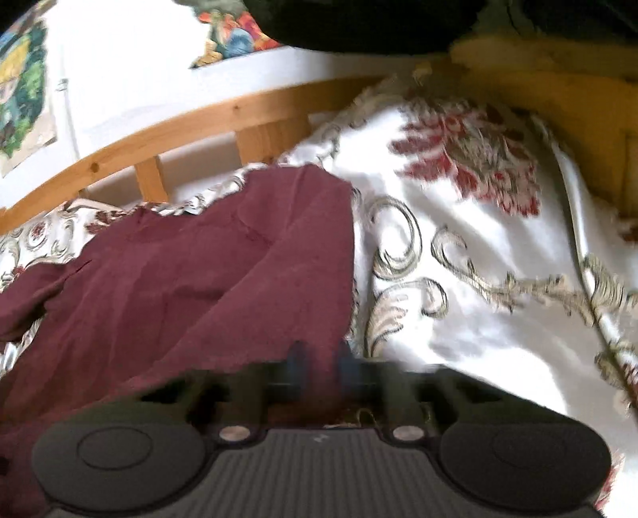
Between the point at (175, 387) and the white floral bedspread at pixel (478, 279), which is nearer the lens? Format: JSON -> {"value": "point at (175, 387)"}
